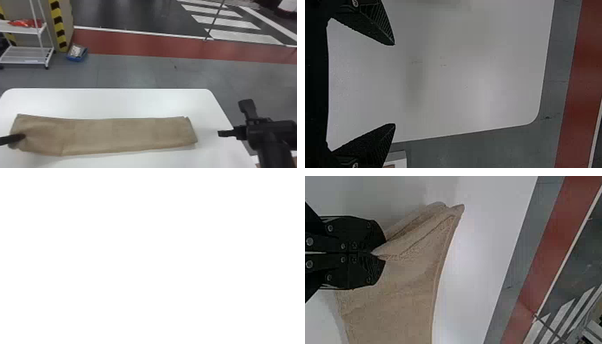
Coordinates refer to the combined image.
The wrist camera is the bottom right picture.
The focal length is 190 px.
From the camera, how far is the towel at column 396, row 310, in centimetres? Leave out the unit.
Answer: 34.2
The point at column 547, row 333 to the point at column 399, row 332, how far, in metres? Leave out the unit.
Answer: 5.150
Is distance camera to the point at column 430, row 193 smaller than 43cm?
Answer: Yes
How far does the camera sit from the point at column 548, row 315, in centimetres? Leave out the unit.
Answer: 393.0
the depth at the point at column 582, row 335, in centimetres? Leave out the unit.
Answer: 661.2
